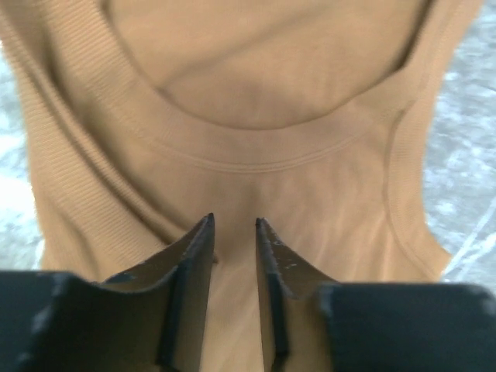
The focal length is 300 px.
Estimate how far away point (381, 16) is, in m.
0.172
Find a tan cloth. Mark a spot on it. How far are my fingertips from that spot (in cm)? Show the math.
Where the fingertips would meet: at (234, 224), depth ≈ 14.9 cm
Tan cloth: at (173, 112), depth ≈ 15.1 cm
Ahead = object depth − fingertip depth = 15.1 − 14.9 = 0.2 cm
Right of the fingertips ≈ -3.1 cm
Down from the fingertips ≈ -5.5 cm
Distance = √(ahead² + right² + down²) = √(0.2² + (-3.1)² + (-5.5)²) = 6.3 cm
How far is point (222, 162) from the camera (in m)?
0.167
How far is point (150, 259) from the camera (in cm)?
9.1
